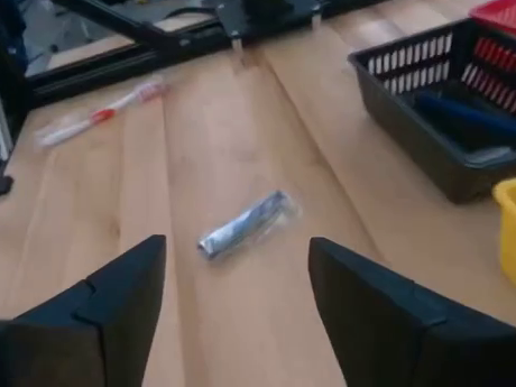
distance from camera to the small silver tube at (x=245, y=226): 269 millimetres
